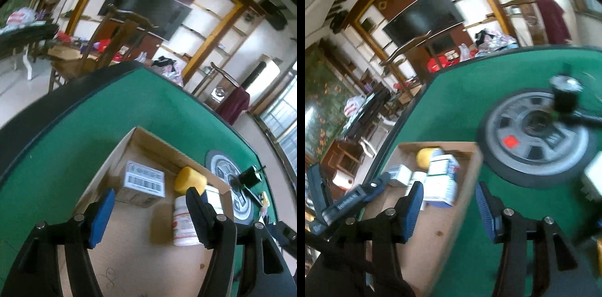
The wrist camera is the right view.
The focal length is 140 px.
For the log: distance between point (x=369, y=226) and the grey wheel-like disc at (x=536, y=142)?
9.2 inches
Tell me the distance from the viewpoint to the grey wheel-like disc at (x=536, y=142).
7.8 inches
distance point (x=388, y=121) and point (x=423, y=239)
78.8 inches
Please report the distance between the lens and point (x=550, y=140).
7.3 inches
